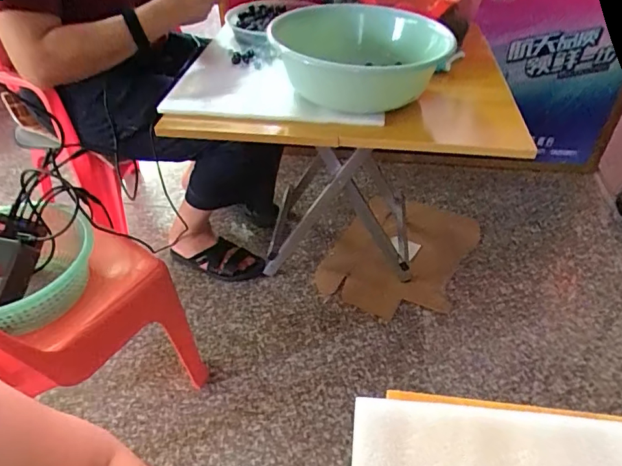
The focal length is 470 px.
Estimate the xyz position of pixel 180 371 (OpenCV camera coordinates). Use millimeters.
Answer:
(-273, 291, 979)

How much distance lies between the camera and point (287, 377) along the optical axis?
3.172 ft

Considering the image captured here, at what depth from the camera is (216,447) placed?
864 millimetres

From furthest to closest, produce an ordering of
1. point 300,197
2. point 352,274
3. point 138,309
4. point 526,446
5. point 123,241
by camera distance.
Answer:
point 300,197 > point 352,274 > point 123,241 > point 138,309 > point 526,446

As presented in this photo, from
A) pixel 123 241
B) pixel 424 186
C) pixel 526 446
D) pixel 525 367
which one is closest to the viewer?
pixel 526 446

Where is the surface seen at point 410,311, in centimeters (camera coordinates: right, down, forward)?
(23.2, 18.4, 109.4)

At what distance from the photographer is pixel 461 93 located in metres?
1.059

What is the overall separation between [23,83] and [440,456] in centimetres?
99.3

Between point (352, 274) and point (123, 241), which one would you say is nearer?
point (123, 241)

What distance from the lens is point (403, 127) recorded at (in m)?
0.784

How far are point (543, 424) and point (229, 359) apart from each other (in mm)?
754

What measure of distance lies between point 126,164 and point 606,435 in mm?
967

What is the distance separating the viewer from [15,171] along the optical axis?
1.638 meters

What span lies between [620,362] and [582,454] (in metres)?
0.799

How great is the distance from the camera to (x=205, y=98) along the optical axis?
79.3 cm

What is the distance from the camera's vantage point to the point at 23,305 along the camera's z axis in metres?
0.632

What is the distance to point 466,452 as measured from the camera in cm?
33.3

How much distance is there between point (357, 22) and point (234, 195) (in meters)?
0.488

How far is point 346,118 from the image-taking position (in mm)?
749

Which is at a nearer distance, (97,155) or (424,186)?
(97,155)

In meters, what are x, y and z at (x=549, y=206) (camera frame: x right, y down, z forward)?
(0.700, -0.079, 1.377)

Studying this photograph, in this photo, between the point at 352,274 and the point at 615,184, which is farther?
the point at 615,184

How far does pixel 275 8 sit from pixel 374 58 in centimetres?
34.7
